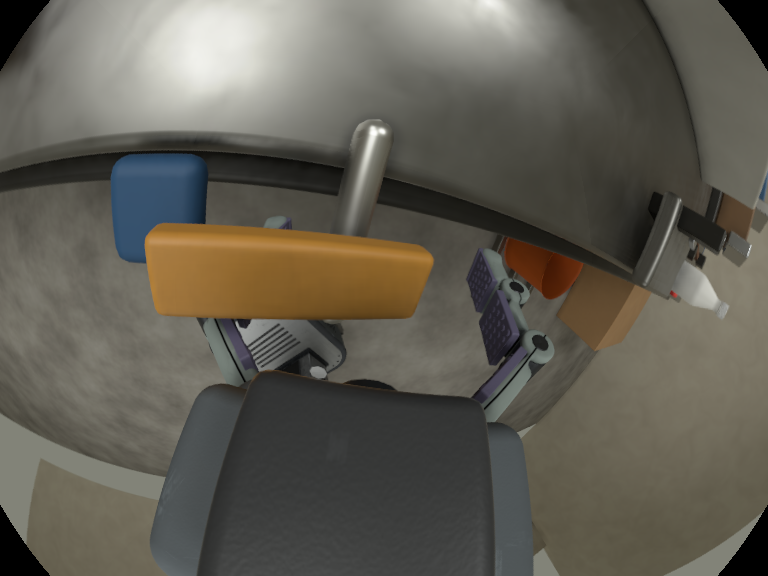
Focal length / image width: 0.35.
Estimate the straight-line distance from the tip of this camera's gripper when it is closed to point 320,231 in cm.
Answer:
90.1

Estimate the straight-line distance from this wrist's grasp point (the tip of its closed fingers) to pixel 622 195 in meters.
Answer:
0.26

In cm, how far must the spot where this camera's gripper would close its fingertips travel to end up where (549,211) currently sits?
12.7

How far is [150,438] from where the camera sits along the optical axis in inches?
51.29

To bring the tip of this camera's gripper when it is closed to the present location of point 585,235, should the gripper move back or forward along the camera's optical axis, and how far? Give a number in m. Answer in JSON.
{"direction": "forward", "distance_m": 0.051}

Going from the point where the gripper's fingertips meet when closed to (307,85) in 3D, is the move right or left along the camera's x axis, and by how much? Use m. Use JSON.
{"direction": "left", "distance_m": 0.031}

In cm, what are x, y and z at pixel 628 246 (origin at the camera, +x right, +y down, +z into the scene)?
(31.2, -5.3, 23.5)

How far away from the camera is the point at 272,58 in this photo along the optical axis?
0.240 feet

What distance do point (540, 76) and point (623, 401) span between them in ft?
14.88

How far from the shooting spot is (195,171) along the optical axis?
0.08 meters

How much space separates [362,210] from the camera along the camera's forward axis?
0.10m

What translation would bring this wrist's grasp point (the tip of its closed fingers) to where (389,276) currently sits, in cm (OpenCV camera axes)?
(0.2, 1.7, -6.5)

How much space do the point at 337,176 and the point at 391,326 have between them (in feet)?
3.98

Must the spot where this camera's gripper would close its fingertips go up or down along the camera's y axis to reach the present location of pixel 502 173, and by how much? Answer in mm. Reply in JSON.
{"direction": "up", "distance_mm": 47}

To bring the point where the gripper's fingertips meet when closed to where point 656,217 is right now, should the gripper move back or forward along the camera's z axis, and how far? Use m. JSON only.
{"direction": "forward", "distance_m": 0.054}

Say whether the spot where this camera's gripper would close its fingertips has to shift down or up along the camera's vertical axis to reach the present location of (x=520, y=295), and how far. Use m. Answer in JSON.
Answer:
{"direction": "down", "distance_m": 0.023}

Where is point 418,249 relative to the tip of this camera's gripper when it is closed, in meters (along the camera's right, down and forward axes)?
(0.011, 0.008, -0.061)

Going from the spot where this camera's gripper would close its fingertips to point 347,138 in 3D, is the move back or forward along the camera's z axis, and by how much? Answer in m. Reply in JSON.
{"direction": "back", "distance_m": 0.036}

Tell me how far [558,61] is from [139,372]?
6.141ft

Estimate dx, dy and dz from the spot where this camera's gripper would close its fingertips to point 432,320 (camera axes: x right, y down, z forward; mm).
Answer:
(267, 198, 1294)
